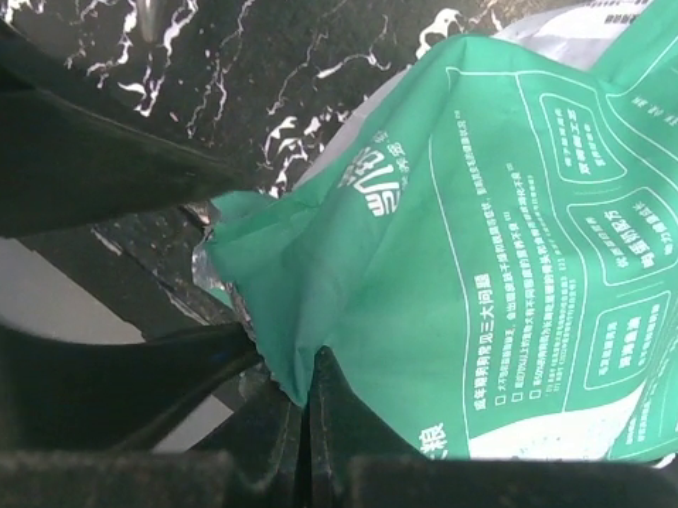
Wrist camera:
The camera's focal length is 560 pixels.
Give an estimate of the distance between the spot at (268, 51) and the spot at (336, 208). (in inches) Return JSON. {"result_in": 11.5}
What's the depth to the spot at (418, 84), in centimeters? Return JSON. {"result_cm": 16.7}
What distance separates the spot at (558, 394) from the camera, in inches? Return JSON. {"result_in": 6.7}
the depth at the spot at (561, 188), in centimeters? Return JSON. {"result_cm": 17.0}
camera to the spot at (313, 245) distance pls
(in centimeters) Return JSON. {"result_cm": 13.7}
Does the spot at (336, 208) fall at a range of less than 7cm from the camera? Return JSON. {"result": false}
